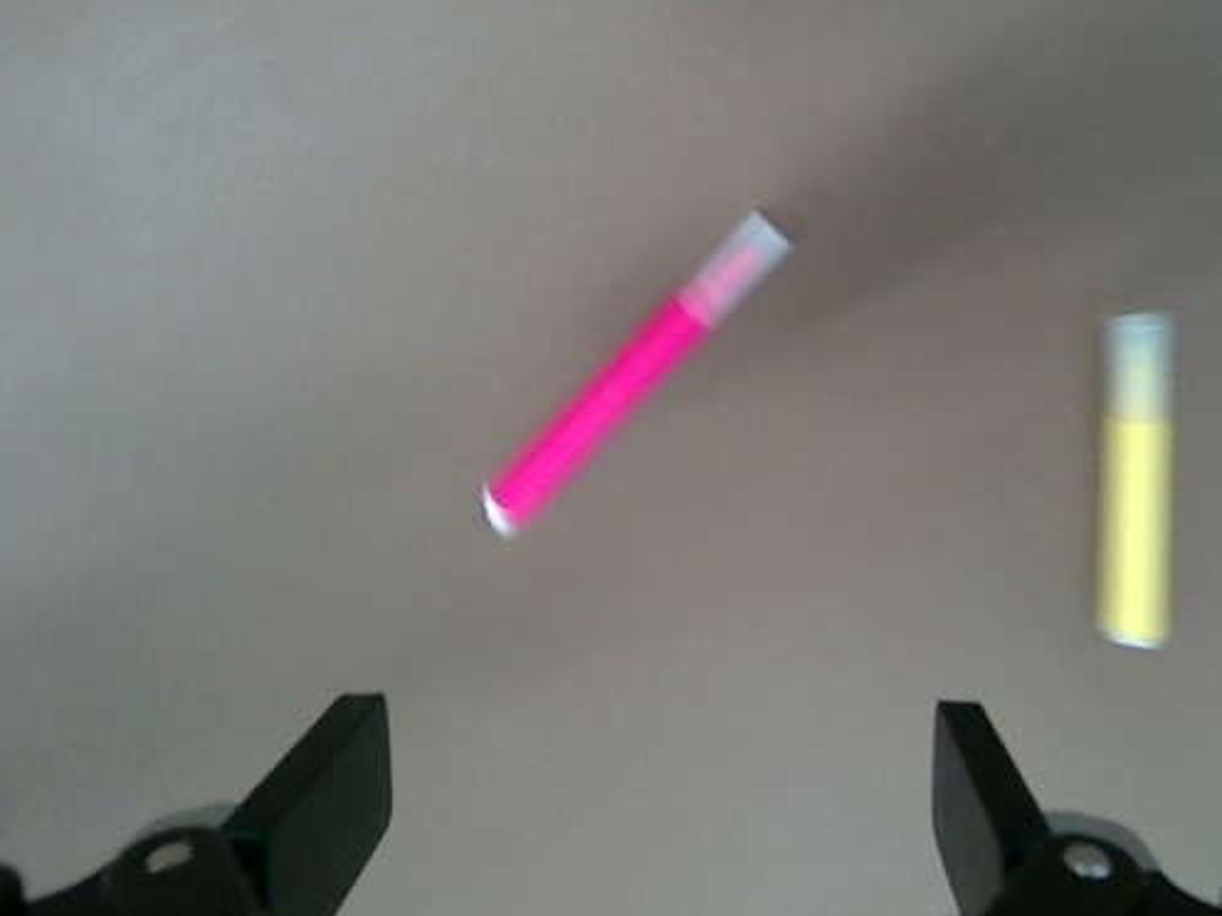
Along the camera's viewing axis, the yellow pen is 33 centimeters out.
